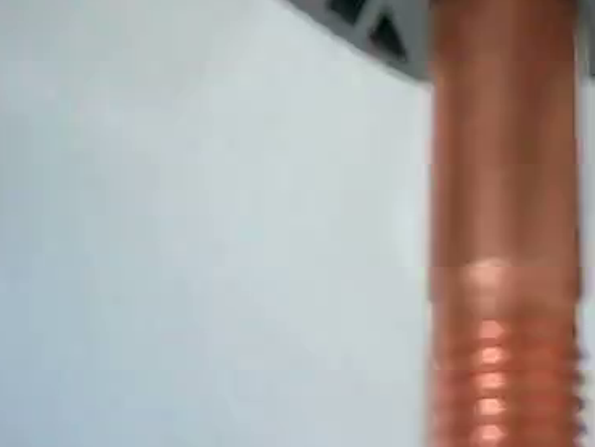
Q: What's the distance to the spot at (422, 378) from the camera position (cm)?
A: 16.4cm
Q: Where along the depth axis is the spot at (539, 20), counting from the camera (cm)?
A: 7.6cm
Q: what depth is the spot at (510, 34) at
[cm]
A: 7.6cm
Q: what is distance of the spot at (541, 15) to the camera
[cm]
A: 7.6cm
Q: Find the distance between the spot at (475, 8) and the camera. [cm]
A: 7.7cm
